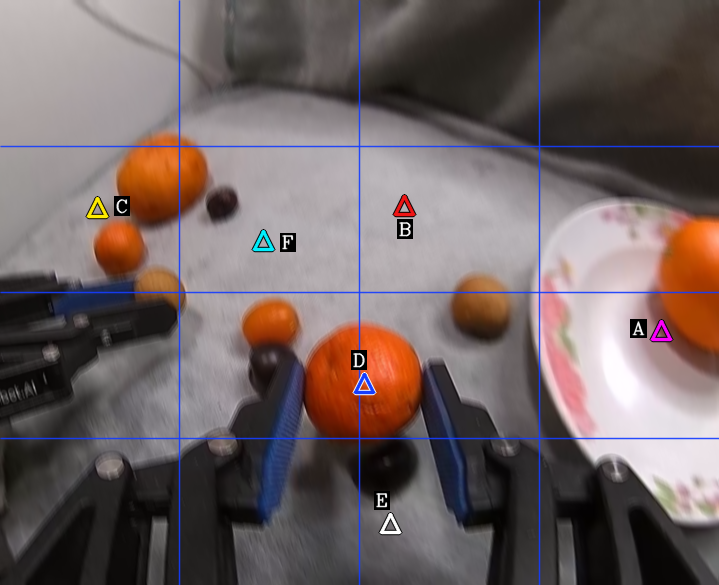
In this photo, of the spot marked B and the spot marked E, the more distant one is the spot marked B.
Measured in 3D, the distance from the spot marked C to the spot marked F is 0.193 metres.
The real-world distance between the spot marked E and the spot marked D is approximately 0.066 metres.
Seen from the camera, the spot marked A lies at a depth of 0.158 metres.
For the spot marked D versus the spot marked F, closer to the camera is the spot marked D.
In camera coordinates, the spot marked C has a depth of 0.283 metres.
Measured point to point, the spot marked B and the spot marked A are 0.175 metres apart.
